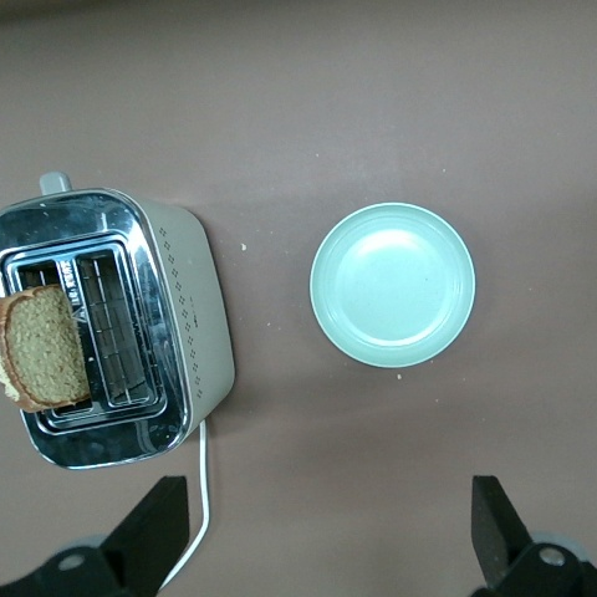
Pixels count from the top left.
**Would a small move of the gripper to the camera's right take it farther from the toaster?**
yes

**Does the toaster lie within pixel columns width / 2 to width?**
no

